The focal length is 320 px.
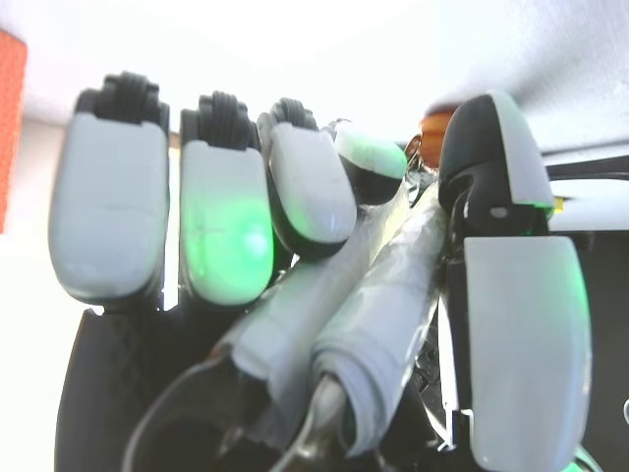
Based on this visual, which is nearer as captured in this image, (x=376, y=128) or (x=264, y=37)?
(x=264, y=37)

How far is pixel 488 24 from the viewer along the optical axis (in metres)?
0.125

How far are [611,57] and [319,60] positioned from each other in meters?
0.137

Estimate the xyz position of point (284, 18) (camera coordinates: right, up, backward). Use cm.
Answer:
(-1.4, 10.3, -13.4)

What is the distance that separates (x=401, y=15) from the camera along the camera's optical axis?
126 mm

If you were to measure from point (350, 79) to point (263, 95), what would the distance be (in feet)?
0.192

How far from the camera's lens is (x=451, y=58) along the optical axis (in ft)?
0.487

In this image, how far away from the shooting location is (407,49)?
14.7 cm

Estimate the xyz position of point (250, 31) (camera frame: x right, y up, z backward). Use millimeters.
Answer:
(-31, 105, -144)

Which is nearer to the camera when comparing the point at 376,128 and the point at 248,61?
the point at 248,61

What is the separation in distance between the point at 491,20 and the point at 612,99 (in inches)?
3.99

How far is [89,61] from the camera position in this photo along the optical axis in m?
0.175

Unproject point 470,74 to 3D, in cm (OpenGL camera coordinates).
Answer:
(8.1, 9.4, -15.9)

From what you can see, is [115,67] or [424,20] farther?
[115,67]

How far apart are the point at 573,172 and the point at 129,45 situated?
30.4cm

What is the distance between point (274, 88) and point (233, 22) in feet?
0.180

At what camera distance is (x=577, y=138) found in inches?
8.28

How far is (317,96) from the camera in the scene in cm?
19.7

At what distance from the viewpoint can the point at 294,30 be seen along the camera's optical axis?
0.463 ft

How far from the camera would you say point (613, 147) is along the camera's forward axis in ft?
0.707

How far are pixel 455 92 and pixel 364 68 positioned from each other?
0.057 meters
